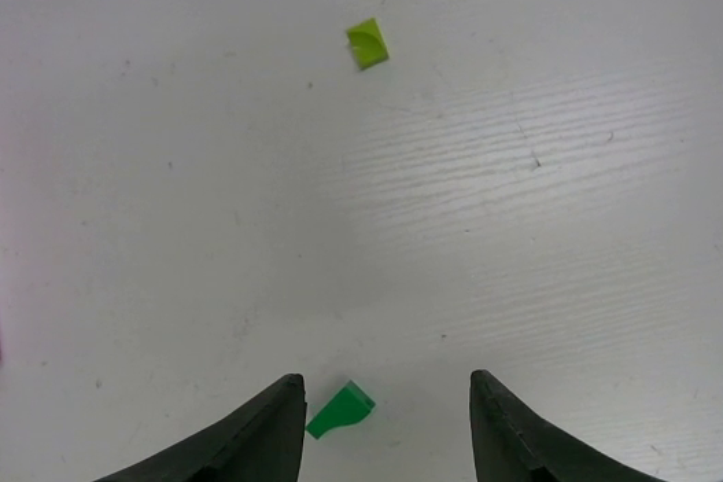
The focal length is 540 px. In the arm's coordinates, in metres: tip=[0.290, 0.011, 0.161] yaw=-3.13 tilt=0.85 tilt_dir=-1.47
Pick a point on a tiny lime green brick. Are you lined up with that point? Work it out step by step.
Tiny lime green brick: at (365, 37)
Going straight down, the gripper lands at: (425, 341)
Offset right in the picture: about -0.026 m
Offset up in the picture: about 0.151 m
Picture right, in the arm's axes = (cos(yaw), sin(yaw)) = (cos(-3.13), sin(-3.13)) = (-1.000, -0.012)
Picture up, in the arm's axes = (-sin(yaw), cos(yaw)) = (0.012, -1.000)
Move = offset right * picture right + offset up * picture up = -0.026 * (-1.000, -0.012) + 0.151 * (0.012, -1.000) = (0.028, -0.151) m
New position = tip + move = (0.290, 0.011) + (0.028, -0.151) = (0.318, -0.140) m
Length of the move = sqrt(0.028^2 + (-0.151)^2) = 0.154 m
Lined up (within 0.02 m)? 0.154 >= 0.02, so no
